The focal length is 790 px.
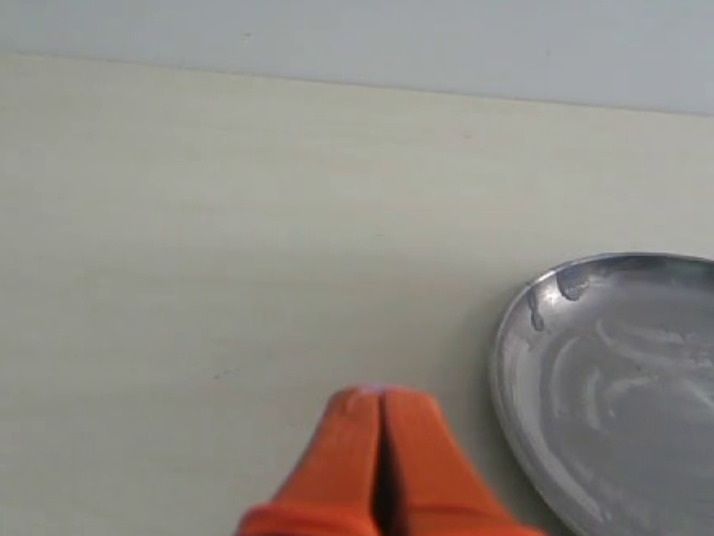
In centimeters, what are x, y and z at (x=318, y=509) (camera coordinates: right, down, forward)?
(-0.4, 2.5, 8.4)

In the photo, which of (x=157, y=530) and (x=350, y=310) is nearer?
(x=157, y=530)

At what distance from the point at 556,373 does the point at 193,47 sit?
1.321ft

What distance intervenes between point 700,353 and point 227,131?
1.119ft

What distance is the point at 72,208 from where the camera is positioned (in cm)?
46.6

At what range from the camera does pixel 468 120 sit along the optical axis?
0.63m

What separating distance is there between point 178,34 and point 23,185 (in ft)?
0.68

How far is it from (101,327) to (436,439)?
1.039ft

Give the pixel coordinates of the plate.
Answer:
(672,425)

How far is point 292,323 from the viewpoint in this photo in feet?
1.33

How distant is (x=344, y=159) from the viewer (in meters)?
0.55

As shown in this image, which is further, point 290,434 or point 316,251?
point 316,251

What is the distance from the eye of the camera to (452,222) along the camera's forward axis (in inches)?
19.77

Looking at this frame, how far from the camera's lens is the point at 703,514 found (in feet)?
1.10

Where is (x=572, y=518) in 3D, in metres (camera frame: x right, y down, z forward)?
(0.084, 0.098, 0.314)

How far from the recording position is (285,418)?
1.163 feet

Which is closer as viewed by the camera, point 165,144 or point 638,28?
point 165,144

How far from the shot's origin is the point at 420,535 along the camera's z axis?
8.0 centimetres
